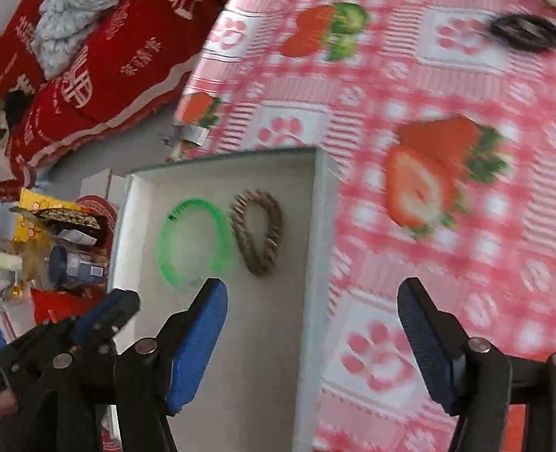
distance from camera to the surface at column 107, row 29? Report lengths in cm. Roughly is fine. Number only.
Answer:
87
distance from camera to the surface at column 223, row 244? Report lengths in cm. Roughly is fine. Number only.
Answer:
23
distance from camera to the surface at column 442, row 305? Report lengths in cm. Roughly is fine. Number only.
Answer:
16
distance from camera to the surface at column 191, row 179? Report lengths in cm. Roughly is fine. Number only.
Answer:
27
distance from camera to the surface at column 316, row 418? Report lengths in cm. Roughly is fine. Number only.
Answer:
18
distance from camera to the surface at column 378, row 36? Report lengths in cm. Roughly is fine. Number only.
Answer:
22
